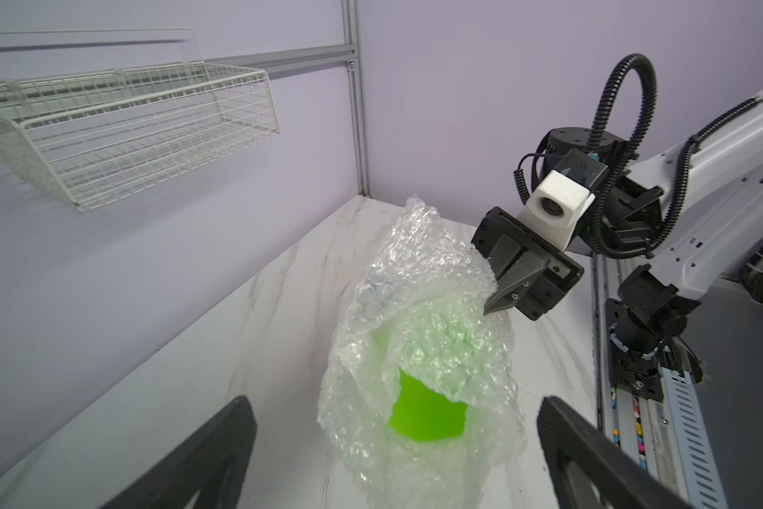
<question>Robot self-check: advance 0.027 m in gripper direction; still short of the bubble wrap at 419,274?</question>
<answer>Yes</answer>
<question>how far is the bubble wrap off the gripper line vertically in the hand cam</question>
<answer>0.010 m up</answer>
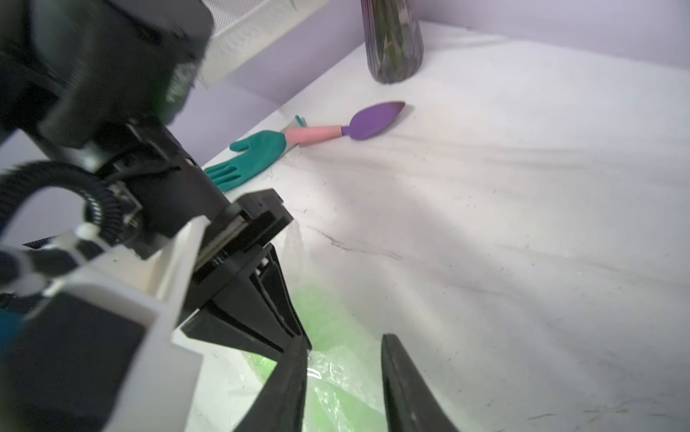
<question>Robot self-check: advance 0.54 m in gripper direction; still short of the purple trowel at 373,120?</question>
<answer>No</answer>
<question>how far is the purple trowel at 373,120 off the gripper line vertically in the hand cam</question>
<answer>0.034 m up</answer>
